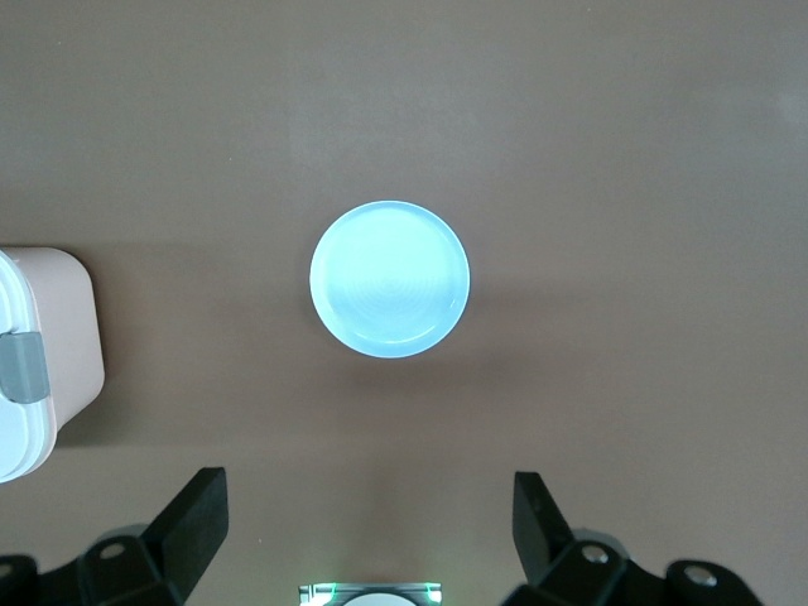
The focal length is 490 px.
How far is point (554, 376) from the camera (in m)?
0.61
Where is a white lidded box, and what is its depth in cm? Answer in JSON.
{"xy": [38, 366], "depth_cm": 44.3}
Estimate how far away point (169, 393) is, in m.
0.61
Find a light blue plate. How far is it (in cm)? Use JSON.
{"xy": [390, 278], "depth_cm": 57.9}
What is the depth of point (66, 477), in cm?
63.2
